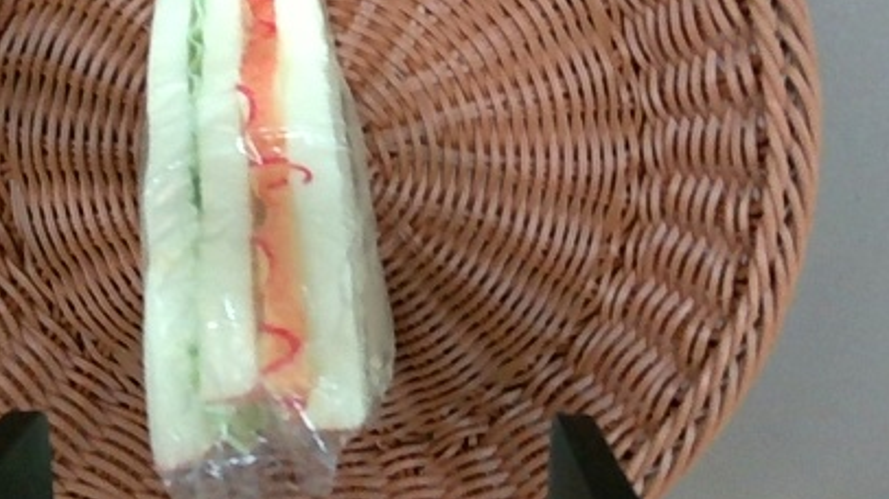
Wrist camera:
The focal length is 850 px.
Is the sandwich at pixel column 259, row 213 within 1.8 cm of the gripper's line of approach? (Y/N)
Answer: N
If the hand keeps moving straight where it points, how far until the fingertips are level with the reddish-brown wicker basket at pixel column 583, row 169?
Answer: It's 12.2 cm.
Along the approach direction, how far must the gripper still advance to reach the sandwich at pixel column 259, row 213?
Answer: Close to 4.4 cm.
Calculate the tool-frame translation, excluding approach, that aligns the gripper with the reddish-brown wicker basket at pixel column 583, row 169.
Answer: Move 8.3 cm right and 2.8 cm up.
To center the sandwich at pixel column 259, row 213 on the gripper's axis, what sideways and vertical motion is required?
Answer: The gripper should go 1.4 cm left and 3.2 cm up.
